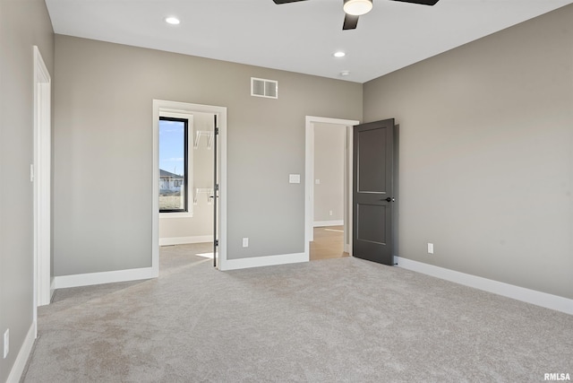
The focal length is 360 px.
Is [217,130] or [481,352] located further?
[217,130]

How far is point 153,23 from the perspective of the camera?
3.63 meters

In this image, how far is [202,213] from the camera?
688 cm

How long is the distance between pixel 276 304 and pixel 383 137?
2.93 m

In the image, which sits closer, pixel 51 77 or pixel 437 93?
pixel 51 77

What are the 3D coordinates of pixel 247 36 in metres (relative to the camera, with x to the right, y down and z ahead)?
(-0.43, -1.70, 3.91)

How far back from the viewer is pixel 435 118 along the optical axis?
4.53m

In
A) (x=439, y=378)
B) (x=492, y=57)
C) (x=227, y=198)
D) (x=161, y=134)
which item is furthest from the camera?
(x=161, y=134)

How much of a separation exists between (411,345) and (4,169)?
2.72 metres

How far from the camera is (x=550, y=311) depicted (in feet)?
10.6

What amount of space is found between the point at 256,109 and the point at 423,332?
3448 millimetres

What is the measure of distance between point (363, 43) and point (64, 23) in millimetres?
3175

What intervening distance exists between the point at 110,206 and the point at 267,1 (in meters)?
2.79

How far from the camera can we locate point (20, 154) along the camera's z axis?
2.18m

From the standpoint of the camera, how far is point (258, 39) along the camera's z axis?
4.00 m

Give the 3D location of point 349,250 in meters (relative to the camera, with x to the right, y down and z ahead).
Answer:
(1.05, 0.98, 5.93)

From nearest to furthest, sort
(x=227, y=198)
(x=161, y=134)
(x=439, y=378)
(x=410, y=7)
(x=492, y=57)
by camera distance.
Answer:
(x=439, y=378) → (x=410, y=7) → (x=492, y=57) → (x=227, y=198) → (x=161, y=134)

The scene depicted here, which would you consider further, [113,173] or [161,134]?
[161,134]

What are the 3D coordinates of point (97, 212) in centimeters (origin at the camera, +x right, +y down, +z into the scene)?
(-215, 23, 404)

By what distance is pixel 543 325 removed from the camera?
2910 millimetres

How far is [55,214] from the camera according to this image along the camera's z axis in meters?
3.88

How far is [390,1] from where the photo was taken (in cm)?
312

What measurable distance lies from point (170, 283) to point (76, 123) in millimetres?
2069
